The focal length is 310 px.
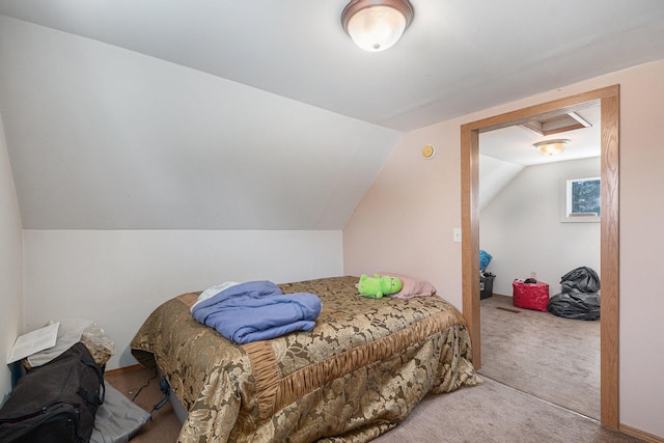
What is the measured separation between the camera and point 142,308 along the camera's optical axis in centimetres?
266

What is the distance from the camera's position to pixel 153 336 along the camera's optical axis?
2.26 meters

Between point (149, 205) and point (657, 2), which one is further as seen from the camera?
point (149, 205)

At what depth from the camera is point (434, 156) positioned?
280 centimetres

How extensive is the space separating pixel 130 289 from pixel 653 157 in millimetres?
3778

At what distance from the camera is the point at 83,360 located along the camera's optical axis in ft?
6.02

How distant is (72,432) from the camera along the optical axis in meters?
1.36

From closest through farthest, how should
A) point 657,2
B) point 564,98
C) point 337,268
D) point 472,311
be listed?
1. point 657,2
2. point 564,98
3. point 472,311
4. point 337,268

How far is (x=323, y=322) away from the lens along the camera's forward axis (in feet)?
5.98

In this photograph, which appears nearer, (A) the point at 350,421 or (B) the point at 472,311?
(A) the point at 350,421

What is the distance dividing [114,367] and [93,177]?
1581mm

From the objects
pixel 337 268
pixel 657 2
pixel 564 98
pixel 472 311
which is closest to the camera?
pixel 657 2

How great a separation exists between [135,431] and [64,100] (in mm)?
1962

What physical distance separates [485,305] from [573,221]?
5.72 feet

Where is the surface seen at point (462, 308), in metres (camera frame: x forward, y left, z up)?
(2.57, -1.09, -0.73)

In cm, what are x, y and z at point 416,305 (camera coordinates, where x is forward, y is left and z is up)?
(231, -64, -63)

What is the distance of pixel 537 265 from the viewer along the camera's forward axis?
4781 mm

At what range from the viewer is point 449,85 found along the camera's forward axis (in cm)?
204

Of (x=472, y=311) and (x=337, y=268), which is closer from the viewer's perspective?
(x=472, y=311)

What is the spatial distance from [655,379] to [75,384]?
3.18 m

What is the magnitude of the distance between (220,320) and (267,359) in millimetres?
384

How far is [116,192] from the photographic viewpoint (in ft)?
7.68

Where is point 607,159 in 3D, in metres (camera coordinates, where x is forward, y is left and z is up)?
(1.88, -1.69, 0.38)
